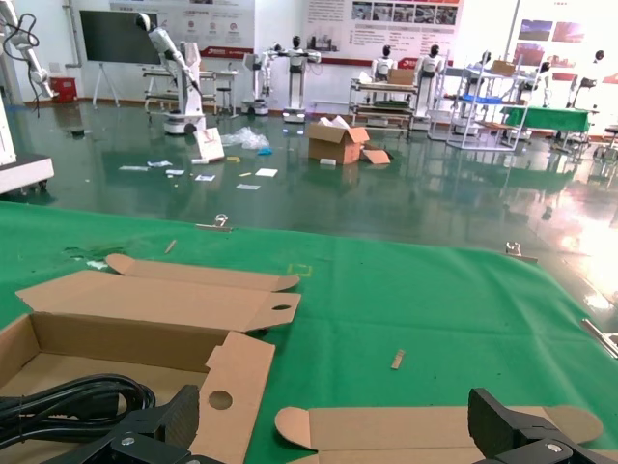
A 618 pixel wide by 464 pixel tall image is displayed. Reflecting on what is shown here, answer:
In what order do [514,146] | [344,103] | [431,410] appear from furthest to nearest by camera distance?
[344,103] > [514,146] > [431,410]

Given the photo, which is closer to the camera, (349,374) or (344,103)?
(349,374)

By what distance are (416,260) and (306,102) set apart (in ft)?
17.870

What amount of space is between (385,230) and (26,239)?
225.4cm

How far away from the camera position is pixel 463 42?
202.29 inches

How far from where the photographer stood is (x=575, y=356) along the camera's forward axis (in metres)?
0.468

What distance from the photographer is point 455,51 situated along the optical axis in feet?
17.059

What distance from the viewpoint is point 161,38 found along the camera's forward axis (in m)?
4.198

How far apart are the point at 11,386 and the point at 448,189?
3.536 meters

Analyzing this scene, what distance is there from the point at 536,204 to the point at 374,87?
105.50 inches

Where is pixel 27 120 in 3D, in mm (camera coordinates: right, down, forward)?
(-3719, -1497, 4905)

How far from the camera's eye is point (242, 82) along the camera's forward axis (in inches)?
223.87

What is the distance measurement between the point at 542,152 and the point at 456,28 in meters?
2.037

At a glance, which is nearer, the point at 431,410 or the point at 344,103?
the point at 431,410

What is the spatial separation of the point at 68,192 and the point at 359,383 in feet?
10.559

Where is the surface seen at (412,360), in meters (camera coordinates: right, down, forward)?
(0.121, 0.149, 0.449)

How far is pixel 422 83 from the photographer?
5089 mm

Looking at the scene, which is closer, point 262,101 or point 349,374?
point 349,374

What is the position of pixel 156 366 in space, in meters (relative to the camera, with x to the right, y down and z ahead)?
(-0.169, 0.145, 0.413)

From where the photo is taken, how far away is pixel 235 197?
307.3 centimetres

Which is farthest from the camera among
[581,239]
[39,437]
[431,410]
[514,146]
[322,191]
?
[514,146]

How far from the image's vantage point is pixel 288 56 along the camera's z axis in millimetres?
5331

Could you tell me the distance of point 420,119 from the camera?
17.490 feet
